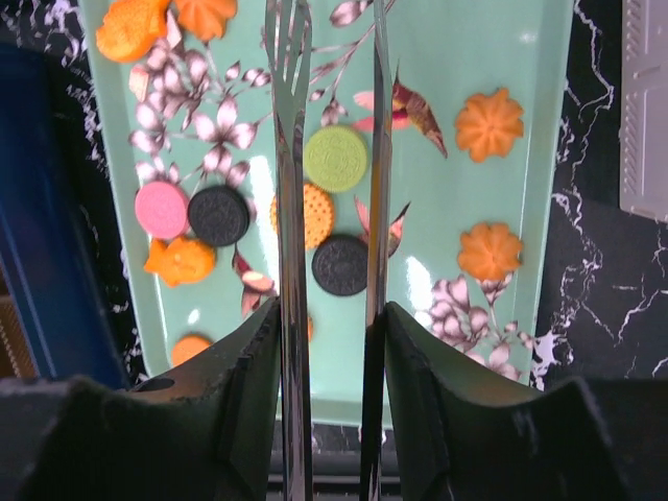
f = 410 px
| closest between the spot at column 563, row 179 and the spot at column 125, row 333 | The spot at column 563, row 179 |
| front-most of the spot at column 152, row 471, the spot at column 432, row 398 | The spot at column 152, row 471 |
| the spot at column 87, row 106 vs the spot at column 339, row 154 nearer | The spot at column 339, row 154 |
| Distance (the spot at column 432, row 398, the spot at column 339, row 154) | 0.224 metres |
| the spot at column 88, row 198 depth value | 0.337 metres |
